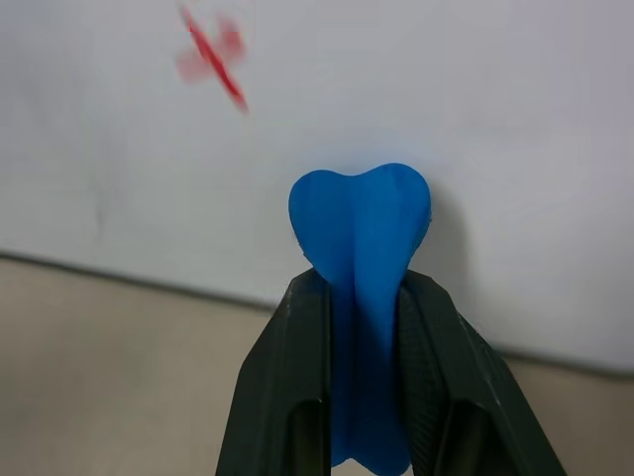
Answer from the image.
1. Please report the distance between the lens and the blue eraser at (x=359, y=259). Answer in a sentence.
The camera is separated from the blue eraser at (x=359, y=259) by 8.6 cm.
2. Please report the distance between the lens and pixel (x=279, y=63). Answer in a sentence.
The camera is separated from pixel (x=279, y=63) by 9.2 cm.
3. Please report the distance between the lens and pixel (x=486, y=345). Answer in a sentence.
The camera is separated from pixel (x=486, y=345) by 6.8 cm.
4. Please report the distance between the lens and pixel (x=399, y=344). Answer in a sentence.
The camera is separated from pixel (x=399, y=344) by 7.9 cm.
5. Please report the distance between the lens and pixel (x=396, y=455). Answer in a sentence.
The camera is separated from pixel (x=396, y=455) by 8.1 cm.
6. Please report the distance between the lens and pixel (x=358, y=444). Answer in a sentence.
The camera is separated from pixel (x=358, y=444) by 8.3 cm.
